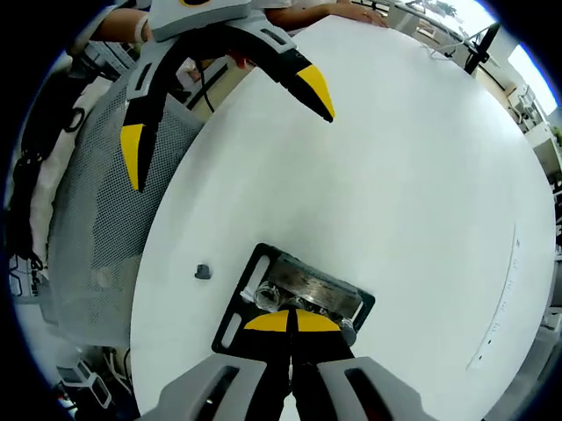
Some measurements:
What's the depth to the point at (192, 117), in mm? 215
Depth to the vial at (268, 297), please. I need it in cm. 13.9
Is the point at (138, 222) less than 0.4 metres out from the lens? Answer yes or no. yes
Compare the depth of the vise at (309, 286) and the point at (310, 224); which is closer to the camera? vise at (309, 286)
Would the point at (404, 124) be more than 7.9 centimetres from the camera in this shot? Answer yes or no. yes
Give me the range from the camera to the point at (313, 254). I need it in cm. 18.7
